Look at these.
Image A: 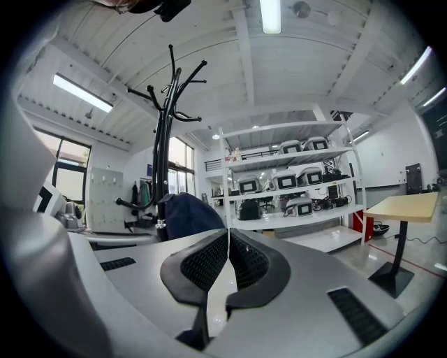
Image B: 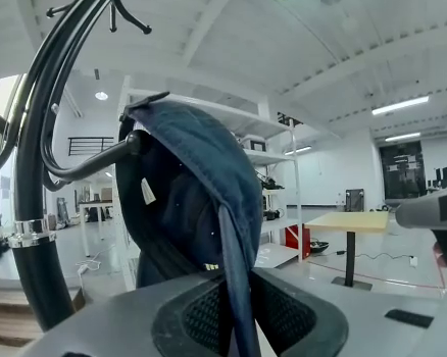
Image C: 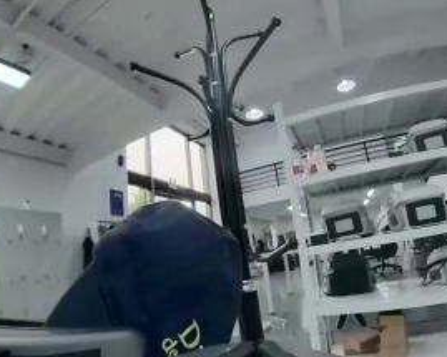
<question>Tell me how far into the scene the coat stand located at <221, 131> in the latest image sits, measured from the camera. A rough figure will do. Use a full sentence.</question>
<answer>From the lens, the coat stand located at <221, 131> in the latest image is about 0.5 m away.</answer>
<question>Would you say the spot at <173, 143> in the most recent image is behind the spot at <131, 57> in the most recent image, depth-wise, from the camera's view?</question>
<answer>yes</answer>
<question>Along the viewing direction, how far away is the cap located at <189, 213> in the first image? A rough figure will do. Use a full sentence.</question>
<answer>The distance from the camera to the cap located at <189, 213> in the first image is 0.2 m.</answer>
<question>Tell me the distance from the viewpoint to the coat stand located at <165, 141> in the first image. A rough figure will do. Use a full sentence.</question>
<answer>The coat stand located at <165, 141> in the first image sits 0.3 m from the camera.</answer>
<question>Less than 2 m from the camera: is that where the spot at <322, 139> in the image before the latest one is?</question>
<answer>no</answer>
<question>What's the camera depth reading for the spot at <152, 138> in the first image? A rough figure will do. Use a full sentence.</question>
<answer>Relative to the camera, the spot at <152, 138> in the first image sits at a depth of 2.4 m.</answer>
